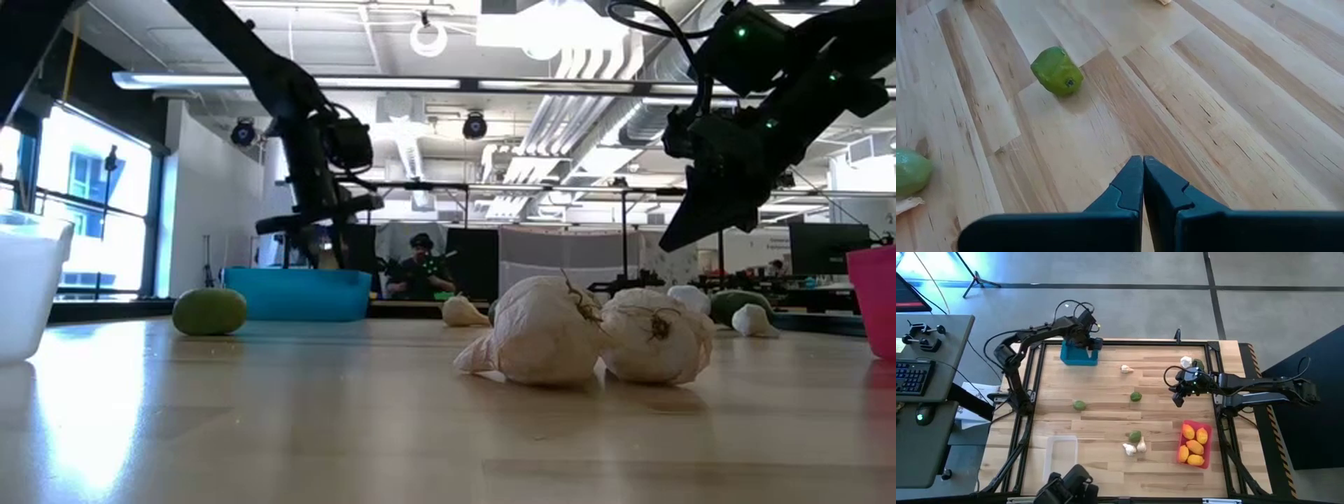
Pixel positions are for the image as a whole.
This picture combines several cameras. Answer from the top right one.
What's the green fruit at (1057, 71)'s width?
I'd estimate 3.6 centimeters.
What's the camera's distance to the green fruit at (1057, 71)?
20.7 centimeters, roughly.
